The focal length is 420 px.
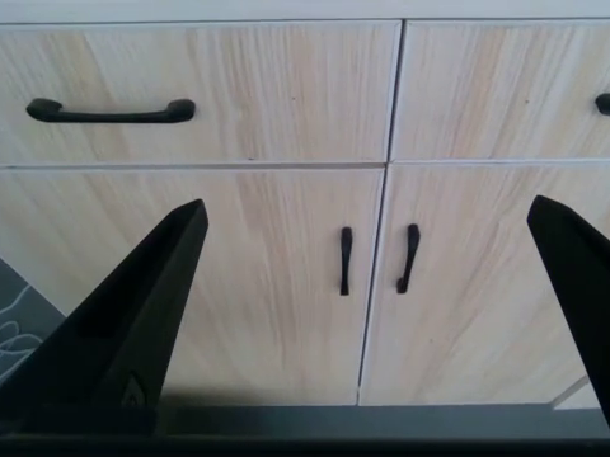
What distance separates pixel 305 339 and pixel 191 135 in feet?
1.598

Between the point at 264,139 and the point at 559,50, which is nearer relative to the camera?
the point at 559,50

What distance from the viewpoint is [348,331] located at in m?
0.735

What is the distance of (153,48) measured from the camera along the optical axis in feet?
1.012

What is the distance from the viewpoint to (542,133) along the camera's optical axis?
37.9 cm

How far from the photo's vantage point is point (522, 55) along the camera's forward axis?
1.017 feet

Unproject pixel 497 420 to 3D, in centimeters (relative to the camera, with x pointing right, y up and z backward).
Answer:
(44.7, -44.9, -94.2)

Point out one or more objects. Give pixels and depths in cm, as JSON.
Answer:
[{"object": "cabinet doors", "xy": [253, 292], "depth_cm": 63.8}]

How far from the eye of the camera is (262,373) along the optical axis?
868mm

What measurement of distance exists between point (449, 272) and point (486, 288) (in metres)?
0.079

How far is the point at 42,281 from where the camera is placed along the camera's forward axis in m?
0.630

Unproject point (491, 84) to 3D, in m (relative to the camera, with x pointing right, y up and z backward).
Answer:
(0.152, 0.118, -0.332)

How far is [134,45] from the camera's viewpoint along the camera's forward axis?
0.307m

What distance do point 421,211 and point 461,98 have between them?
15.1 centimetres

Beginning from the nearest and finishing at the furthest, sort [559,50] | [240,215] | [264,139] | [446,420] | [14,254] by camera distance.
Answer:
[559,50], [264,139], [240,215], [14,254], [446,420]

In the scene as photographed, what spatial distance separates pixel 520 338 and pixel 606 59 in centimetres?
54.7

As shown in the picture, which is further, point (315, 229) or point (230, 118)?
point (315, 229)

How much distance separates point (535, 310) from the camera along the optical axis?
635 millimetres
